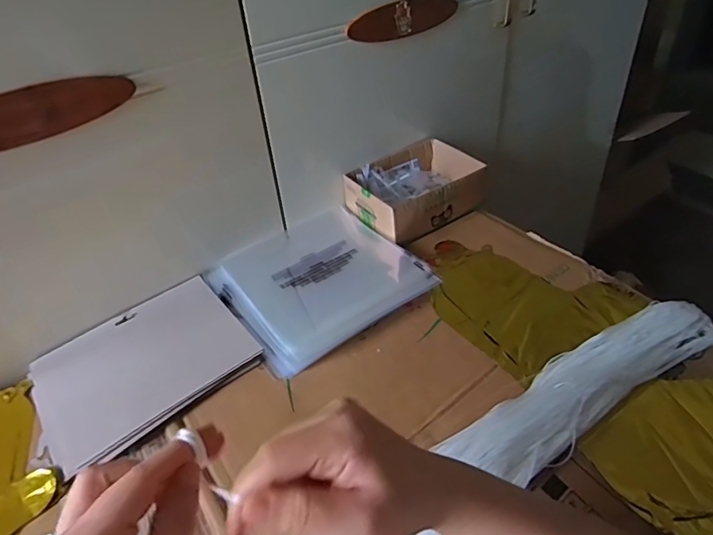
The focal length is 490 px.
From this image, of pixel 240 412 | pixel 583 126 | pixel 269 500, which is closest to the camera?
pixel 269 500

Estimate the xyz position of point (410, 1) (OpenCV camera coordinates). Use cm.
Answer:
(7.4, -36.1, 62.3)

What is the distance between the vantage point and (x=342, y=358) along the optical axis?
563 millimetres

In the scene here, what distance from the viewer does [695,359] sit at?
0.55 m

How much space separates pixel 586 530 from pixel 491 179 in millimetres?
1081

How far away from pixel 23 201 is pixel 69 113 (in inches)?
7.68

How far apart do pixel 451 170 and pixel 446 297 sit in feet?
0.83

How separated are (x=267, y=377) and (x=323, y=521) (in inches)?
13.00

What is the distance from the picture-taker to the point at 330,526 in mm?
230

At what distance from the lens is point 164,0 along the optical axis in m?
0.62

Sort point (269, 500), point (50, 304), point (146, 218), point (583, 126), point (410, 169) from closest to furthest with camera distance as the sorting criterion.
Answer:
1. point (269, 500)
2. point (50, 304)
3. point (146, 218)
4. point (410, 169)
5. point (583, 126)

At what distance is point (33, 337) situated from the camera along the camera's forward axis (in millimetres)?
600

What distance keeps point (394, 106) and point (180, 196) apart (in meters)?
0.37

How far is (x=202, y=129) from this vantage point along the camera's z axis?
27.40 inches

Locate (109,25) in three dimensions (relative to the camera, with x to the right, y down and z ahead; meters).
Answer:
(-0.322, -0.320, 0.627)

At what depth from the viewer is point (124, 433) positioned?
0.52 m

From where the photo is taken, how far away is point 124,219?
0.67 meters

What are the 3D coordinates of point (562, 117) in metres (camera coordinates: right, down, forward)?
(0.541, -0.394, 1.210)

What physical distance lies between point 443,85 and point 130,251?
552mm

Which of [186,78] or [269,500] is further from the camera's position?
[186,78]

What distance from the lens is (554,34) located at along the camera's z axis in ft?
3.44

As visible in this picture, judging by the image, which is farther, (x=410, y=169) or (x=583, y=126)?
(x=583, y=126)

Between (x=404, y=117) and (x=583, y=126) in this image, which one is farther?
(x=583, y=126)
